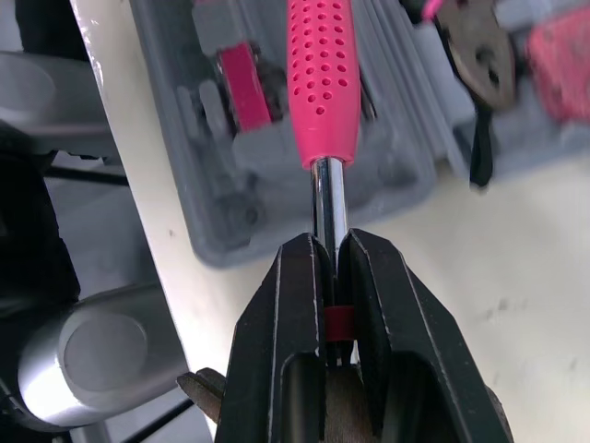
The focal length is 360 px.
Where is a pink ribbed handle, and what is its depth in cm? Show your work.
Location: (324, 77)
Opposite edges: (288, 84), (359, 84)
Apparent size = 359 − 288 = 71 px
True size ≈ 2.2 cm
Distance = focal length × true size ÷ apparent size = 360 × 2.2 ÷ 71 = 11.2 cm
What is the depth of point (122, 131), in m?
0.20
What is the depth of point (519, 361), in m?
0.16
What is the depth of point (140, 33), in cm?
18.9
